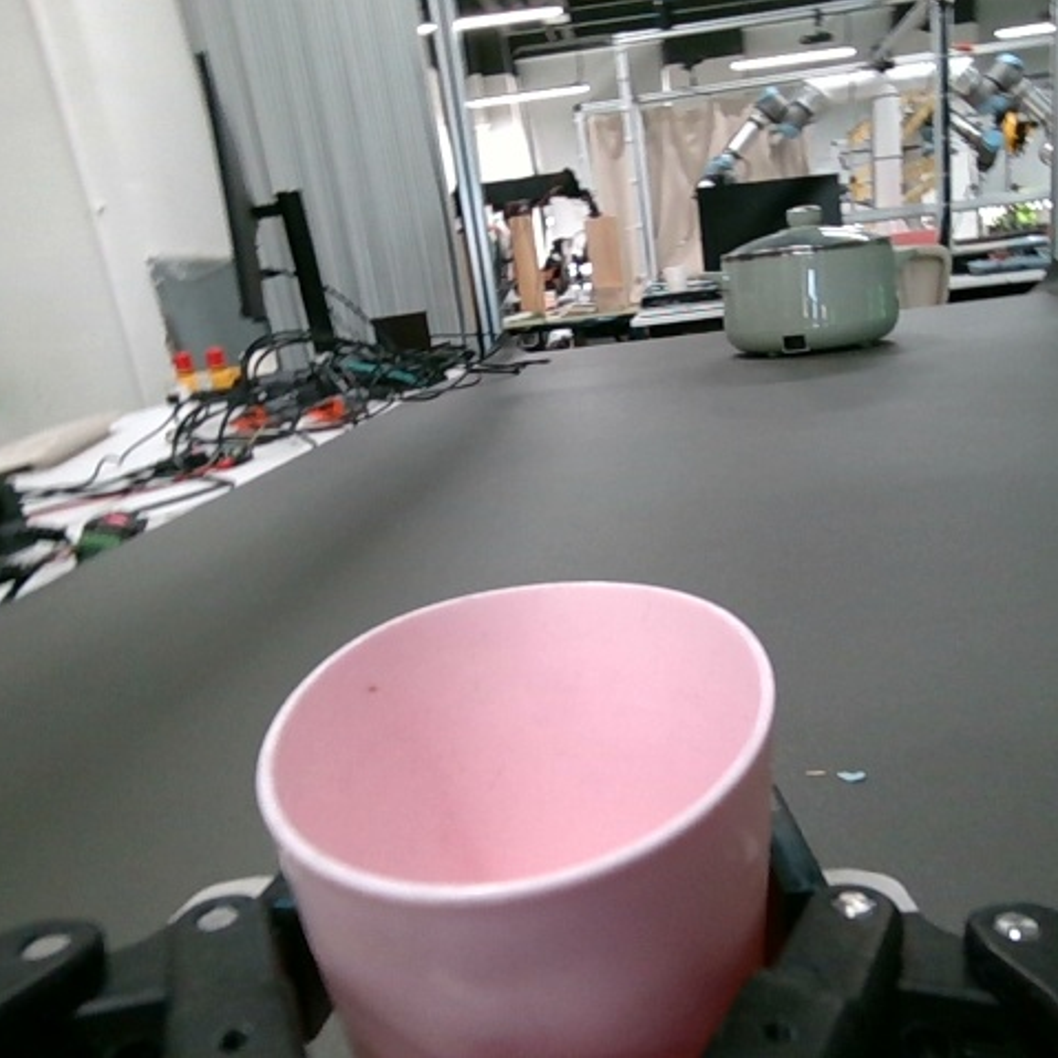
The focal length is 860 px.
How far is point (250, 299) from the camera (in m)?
1.160
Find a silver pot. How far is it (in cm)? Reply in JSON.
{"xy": [809, 286], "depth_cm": 112.3}
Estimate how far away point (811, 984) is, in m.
0.092
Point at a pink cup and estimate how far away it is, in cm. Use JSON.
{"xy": [515, 787], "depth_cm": 15.2}
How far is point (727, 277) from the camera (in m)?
1.206
